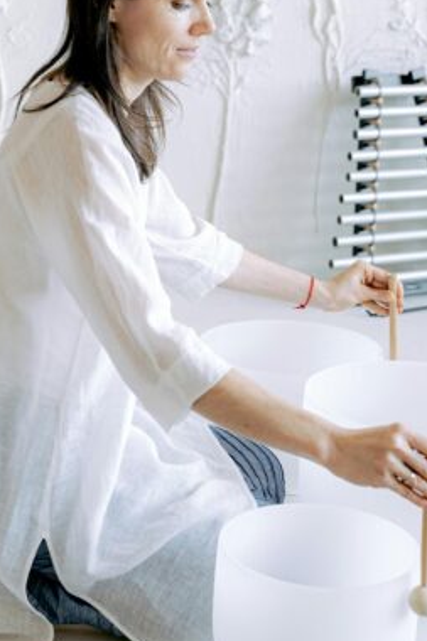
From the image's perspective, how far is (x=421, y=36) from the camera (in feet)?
13.1

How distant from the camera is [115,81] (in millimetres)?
2017

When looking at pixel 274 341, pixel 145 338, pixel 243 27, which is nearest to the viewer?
pixel 145 338

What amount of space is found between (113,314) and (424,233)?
7.23 feet

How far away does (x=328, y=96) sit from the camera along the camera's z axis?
3982 mm

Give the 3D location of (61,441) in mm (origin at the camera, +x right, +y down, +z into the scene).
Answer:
(-190, 151, 2057)

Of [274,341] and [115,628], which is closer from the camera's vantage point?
[115,628]

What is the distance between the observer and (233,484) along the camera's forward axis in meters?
2.19

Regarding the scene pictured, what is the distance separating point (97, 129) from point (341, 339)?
0.76 meters

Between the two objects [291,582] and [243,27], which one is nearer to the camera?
[291,582]

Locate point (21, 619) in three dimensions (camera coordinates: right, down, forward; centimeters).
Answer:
(-25, 38, 210)

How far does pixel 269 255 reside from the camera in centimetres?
407

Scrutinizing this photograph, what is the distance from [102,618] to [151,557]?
0.11 metres

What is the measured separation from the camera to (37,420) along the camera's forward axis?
6.79ft

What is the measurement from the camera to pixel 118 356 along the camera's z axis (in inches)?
73.3

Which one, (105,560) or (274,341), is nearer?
(105,560)

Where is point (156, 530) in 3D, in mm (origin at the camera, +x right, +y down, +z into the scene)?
(-73, 266, 2089)

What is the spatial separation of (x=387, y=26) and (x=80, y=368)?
7.02ft

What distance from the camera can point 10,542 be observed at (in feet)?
6.83

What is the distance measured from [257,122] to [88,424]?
2012mm

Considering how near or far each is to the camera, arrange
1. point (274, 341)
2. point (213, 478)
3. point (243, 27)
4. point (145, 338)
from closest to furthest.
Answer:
1. point (145, 338)
2. point (213, 478)
3. point (274, 341)
4. point (243, 27)

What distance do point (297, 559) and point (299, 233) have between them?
2047 millimetres

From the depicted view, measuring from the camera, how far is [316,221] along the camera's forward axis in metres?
4.06
